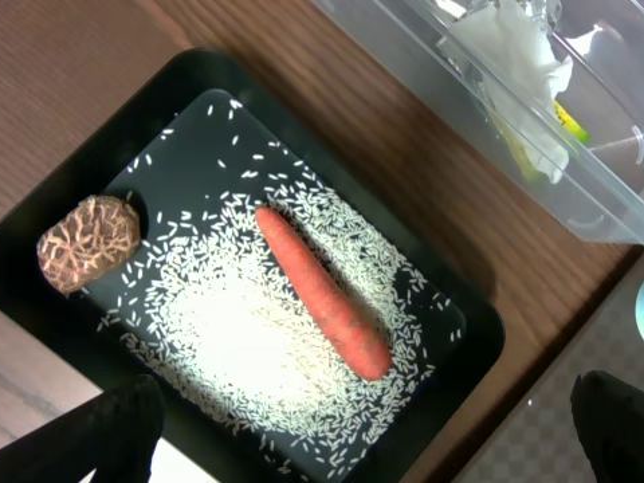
Tell me the sideways distance I'd have to cover to line up with the carrot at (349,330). I need it in millimeters.
Answer:
11 millimeters left
From the jaws, how far left or right is the black tray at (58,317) in millimeters?
Answer:
190 millimeters left
How much distance separates the camera from the black tray in millimeters?
Answer:
266 millimeters
What is the forward (approach-axis) distance from the jaw tips to the carrot in millimeters?
Answer:
154 millimeters
